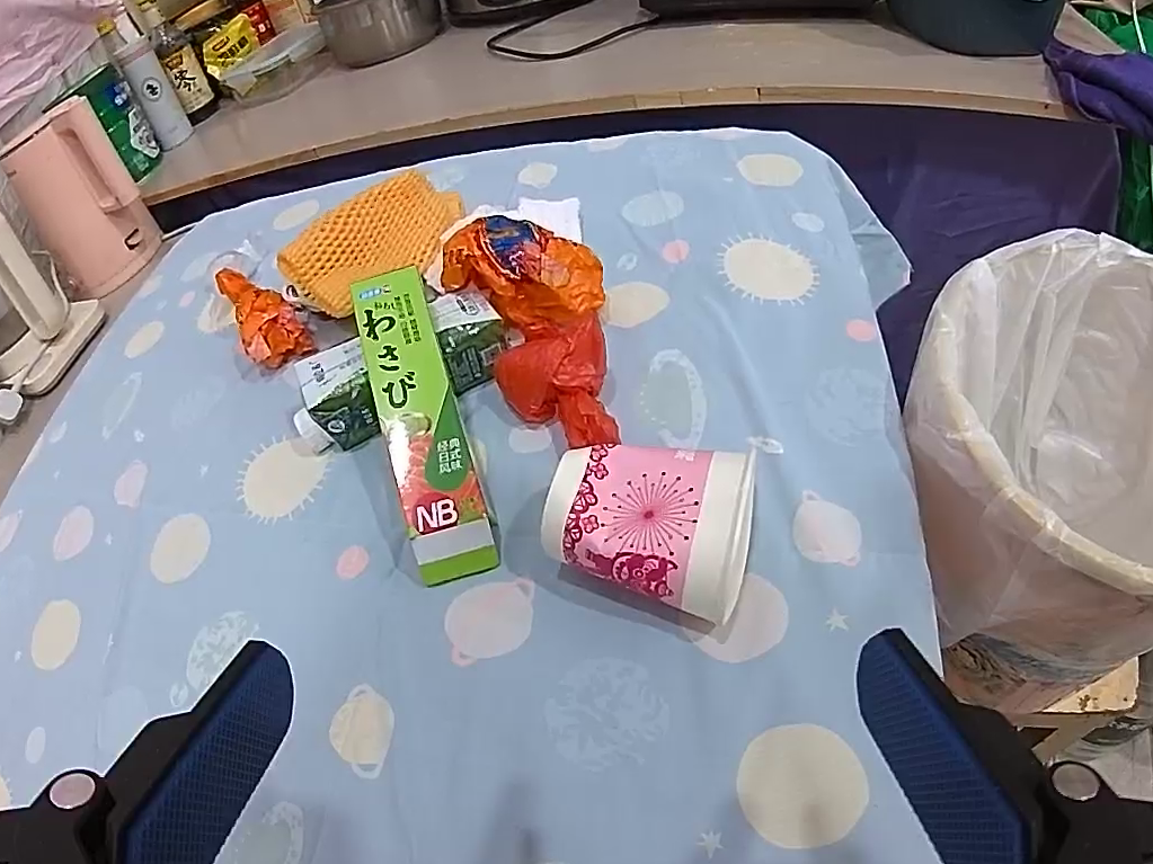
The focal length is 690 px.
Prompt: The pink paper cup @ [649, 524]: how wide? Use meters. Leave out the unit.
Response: 0.087

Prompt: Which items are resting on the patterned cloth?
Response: Paper cup, green box, carton with a white cap, crumpled wrappers, orange netting, white tissue

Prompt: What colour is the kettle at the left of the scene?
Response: Light pink

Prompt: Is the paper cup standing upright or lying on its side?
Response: The paper cup is lying on its side.

